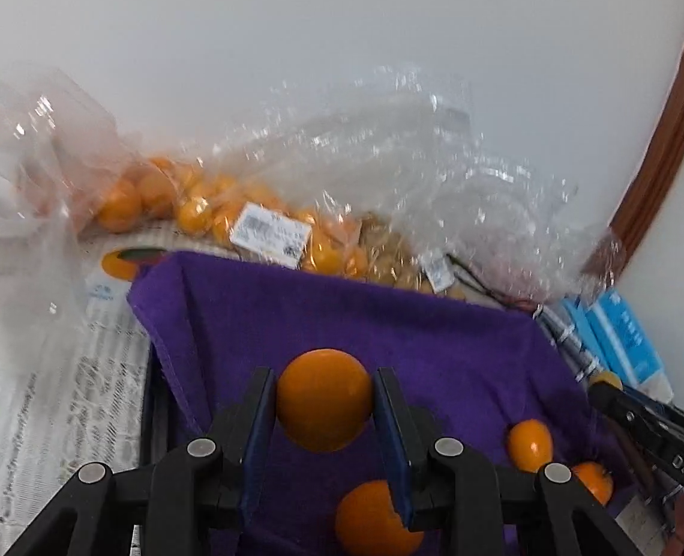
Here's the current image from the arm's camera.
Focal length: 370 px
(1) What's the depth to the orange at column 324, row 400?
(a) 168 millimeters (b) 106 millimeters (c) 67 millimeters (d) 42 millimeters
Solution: b
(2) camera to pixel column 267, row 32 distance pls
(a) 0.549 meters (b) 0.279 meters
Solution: b
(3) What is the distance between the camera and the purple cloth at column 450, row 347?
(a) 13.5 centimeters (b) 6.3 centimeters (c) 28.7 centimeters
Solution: c
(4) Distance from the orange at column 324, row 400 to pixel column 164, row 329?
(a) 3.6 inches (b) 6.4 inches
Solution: a
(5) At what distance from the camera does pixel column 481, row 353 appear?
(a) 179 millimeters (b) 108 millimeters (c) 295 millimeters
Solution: c
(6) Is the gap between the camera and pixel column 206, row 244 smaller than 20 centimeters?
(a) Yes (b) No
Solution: b
